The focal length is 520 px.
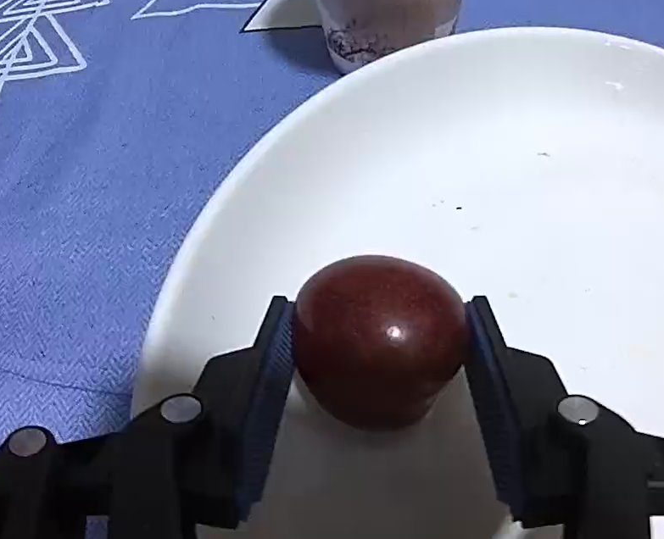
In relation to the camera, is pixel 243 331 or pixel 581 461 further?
pixel 243 331

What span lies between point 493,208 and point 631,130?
0.065 metres

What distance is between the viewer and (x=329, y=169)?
5.73 inches

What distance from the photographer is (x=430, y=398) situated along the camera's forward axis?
0.374 feet

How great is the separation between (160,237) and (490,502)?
0.417 feet

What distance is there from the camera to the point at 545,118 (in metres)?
0.165

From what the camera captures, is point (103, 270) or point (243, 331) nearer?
point (243, 331)

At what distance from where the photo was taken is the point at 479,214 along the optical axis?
0.157 metres

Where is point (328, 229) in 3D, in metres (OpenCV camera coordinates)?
(-0.001, -0.011, 0.145)

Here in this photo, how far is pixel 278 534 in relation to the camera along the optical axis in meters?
0.115

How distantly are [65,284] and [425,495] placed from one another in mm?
127

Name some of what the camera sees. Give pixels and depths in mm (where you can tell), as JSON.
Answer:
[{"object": "dark red round passion fruit", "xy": [382, 342], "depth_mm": 102}, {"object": "brown-grey printed band", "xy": [393, 4]}, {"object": "large white round ceramic plate", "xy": [513, 152], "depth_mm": 165}]

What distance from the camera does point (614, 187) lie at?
160mm

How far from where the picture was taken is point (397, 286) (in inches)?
4.21

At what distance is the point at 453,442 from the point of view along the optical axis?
12.9 cm

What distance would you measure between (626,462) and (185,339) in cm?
9.2

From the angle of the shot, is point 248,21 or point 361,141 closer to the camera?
point 361,141

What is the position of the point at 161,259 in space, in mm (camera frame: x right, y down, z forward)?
(-55, -2, 162)
